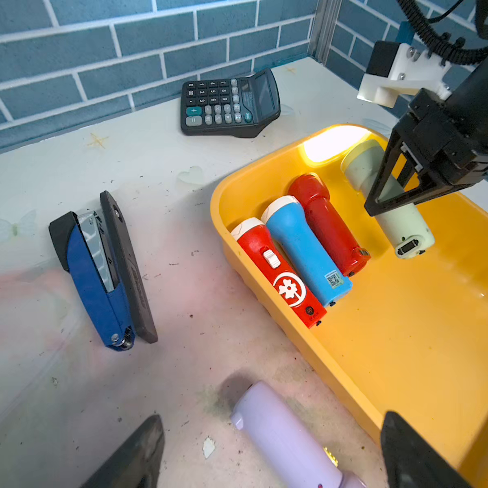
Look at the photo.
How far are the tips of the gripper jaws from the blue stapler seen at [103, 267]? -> The fingertips are 222 millimeters from the blue stapler seen at [103, 267].
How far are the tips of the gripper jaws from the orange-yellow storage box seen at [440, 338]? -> The fingertips are 264 millimeters from the orange-yellow storage box seen at [440, 338].
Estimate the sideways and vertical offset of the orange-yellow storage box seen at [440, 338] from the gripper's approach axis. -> The in-plane displacement from the gripper axis to the orange-yellow storage box seen at [440, 338] amounts to 178 millimeters to the right and 111 millimeters down.
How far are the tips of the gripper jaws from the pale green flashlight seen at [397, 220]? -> The fingertips are 240 millimeters from the pale green flashlight seen at [397, 220].
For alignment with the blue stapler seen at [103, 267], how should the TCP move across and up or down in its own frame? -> The alignment correction needed for the blue stapler seen at [103, 267] in the gripper frame is 154 millimeters to the left and 29 millimeters down.
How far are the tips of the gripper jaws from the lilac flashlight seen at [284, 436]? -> The fingertips are 122 millimeters from the lilac flashlight seen at [284, 436].
